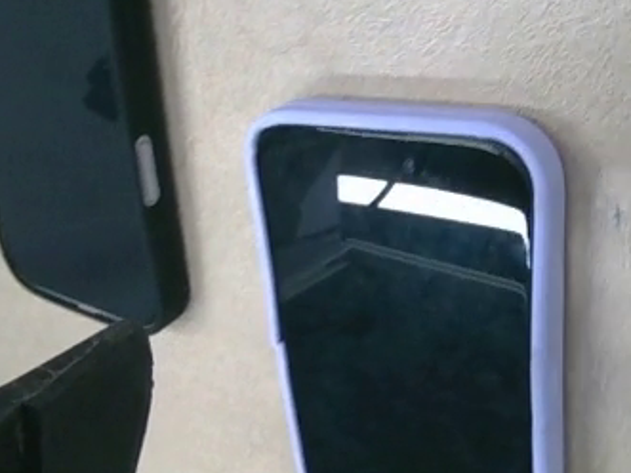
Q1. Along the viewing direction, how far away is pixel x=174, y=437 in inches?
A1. Judging by eye, pixel x=174, y=437 is 11.2 inches from the camera.

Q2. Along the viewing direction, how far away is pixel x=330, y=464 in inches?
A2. Judging by eye, pixel x=330, y=464 is 8.7 inches from the camera.

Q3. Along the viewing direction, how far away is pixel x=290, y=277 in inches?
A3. Judging by eye, pixel x=290, y=277 is 8.0 inches from the camera.

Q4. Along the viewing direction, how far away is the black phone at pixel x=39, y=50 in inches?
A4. Judging by eye, the black phone at pixel x=39, y=50 is 9.0 inches from the camera.

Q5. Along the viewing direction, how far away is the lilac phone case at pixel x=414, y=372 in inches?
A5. Judging by eye, the lilac phone case at pixel x=414, y=372 is 7.5 inches from the camera.

